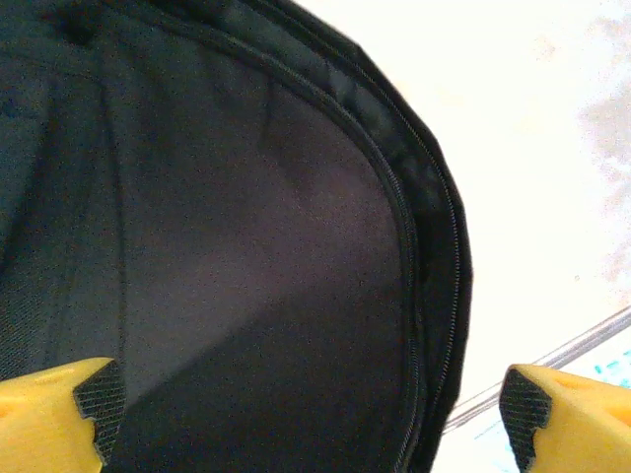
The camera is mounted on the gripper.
<question>Where along the depth axis is the surface at [478, 153], counting from the camera? Give it in centimeters. Format: JSON</question>
<answer>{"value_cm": 28.2}</answer>
<question>What's the camera's distance to the surface at [609, 69]? Give it in centimeters. Format: JSON</question>
<answer>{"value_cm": 29.5}</answer>
<question>From the camera, how far is the surface at [425, 24]? Give it in centimeters. Format: JSON</question>
<answer>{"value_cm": 28.6}</answer>
<question>Please tell me the depth of the surface at [572, 453] as seen from the camera. Give it in centimeters. Format: JSON</question>
<answer>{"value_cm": 7.0}</answer>
<question>camera to the surface at [53, 384] distance pls
Give it in centimeters. Format: JSON</question>
<answer>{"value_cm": 7.7}</answer>
<question>please estimate depth for the surface at [609, 161]
Give it in centimeters. Format: JSON</question>
<answer>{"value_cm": 29.0}</answer>
